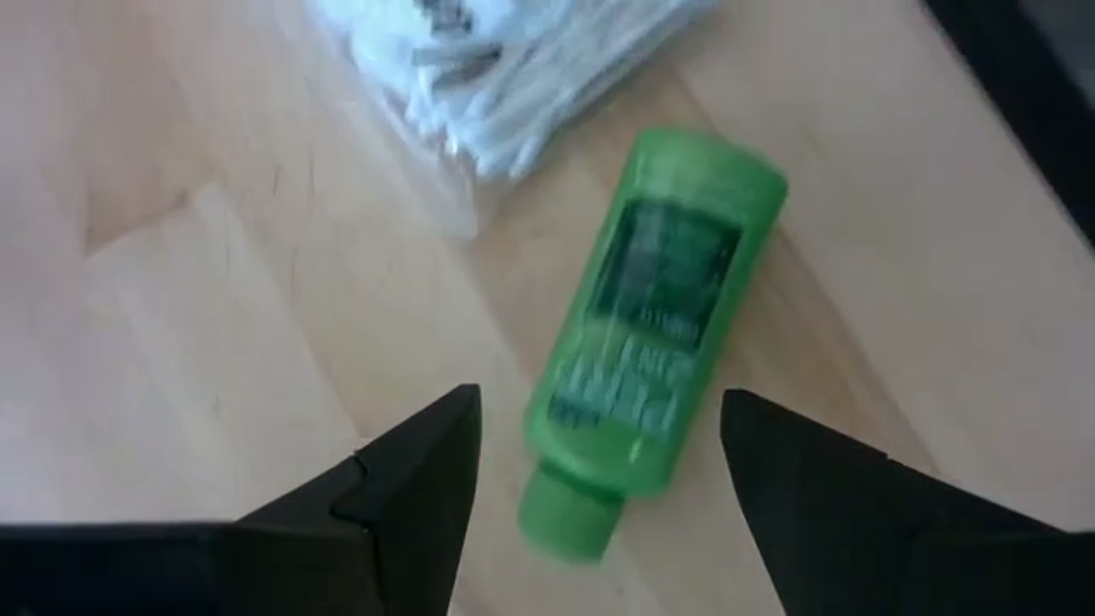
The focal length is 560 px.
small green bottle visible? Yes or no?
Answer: Yes
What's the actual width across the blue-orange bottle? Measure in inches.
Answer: Not in this picture
